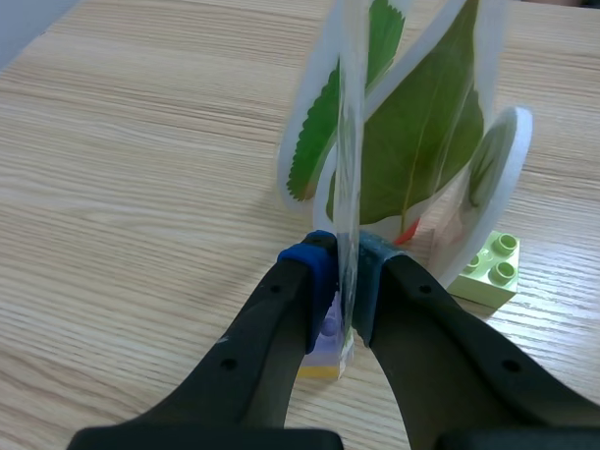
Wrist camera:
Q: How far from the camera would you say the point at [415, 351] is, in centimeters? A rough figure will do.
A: 10cm
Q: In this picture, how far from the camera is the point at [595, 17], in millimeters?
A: 336mm
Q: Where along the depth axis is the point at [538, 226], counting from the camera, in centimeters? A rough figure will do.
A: 21cm
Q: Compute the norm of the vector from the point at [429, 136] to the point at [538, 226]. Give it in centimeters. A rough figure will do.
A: 11cm
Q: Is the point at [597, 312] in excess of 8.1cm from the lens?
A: yes
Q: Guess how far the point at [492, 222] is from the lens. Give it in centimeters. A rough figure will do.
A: 13cm
